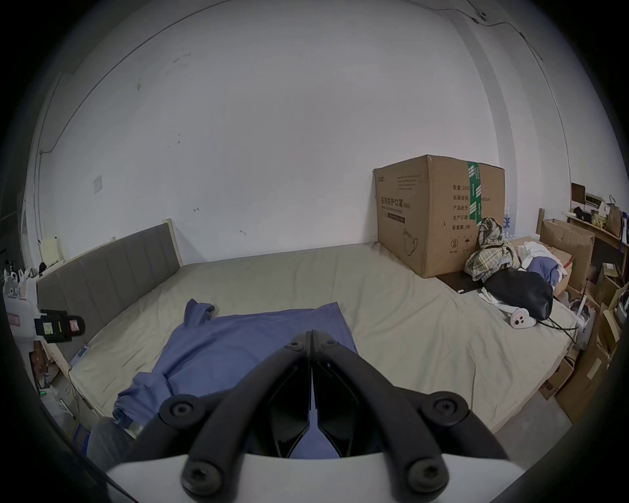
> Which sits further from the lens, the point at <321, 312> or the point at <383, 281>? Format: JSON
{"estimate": "point at <383, 281>"}
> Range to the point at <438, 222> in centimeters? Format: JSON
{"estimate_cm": 61.8}
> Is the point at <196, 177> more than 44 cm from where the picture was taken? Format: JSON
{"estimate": true}
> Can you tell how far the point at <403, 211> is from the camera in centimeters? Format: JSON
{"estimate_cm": 82.1}
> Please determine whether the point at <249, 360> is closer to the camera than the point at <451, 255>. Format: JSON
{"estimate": true}
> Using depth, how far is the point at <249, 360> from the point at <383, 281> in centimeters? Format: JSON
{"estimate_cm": 56.2}
